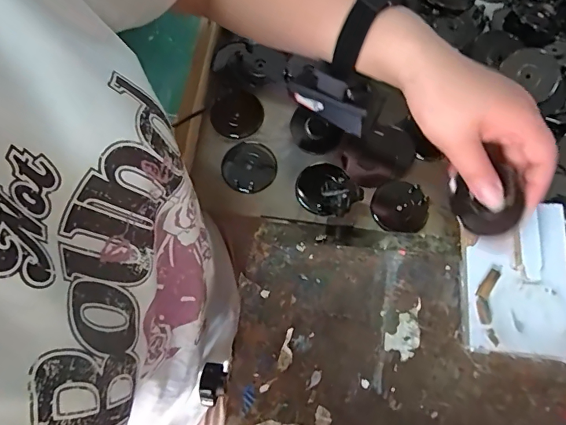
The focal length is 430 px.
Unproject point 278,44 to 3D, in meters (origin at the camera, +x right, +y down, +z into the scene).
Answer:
(-0.004, -0.139, 0.358)

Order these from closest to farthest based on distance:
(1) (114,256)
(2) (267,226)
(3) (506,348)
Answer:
(1) (114,256) → (3) (506,348) → (2) (267,226)

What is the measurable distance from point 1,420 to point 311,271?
0.232 m

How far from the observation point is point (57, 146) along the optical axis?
217mm

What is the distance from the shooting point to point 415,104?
0.964 ft

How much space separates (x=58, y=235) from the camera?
220mm

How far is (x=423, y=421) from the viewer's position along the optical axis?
31.8cm

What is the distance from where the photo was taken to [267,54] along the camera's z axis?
1.539 feet

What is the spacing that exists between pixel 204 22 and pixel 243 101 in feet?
0.300

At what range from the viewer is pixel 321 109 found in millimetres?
340

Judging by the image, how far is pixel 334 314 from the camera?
13.67 inches

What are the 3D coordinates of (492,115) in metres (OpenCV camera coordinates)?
(0.133, -0.062, 0.274)

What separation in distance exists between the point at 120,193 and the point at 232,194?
20.3cm

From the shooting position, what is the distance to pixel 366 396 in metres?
0.326

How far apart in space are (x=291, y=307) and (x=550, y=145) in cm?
21.5

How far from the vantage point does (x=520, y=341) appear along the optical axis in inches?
12.60

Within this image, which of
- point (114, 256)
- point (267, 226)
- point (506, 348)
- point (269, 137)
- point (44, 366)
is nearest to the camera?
point (44, 366)

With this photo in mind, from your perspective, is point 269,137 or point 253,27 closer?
point 253,27

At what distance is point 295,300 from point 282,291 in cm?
1.3

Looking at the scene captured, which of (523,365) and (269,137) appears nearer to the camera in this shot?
(523,365)

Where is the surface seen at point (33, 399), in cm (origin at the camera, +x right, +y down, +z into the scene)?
(-10.9, 8.2, 18.9)

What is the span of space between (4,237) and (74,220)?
4.5 centimetres
